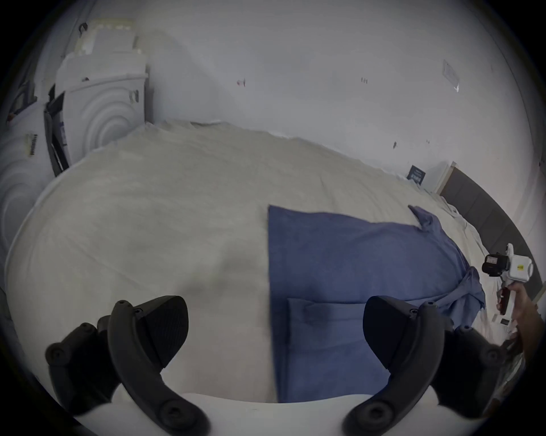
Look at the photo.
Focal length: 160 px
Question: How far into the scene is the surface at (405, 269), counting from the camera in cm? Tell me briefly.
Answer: Maybe 21.7 cm.

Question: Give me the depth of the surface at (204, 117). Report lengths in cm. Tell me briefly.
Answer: Close to 77.4 cm.

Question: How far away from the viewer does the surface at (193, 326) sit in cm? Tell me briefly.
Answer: Around 11.7 cm.

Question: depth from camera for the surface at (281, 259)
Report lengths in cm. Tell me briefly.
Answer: It's 19.5 cm away.

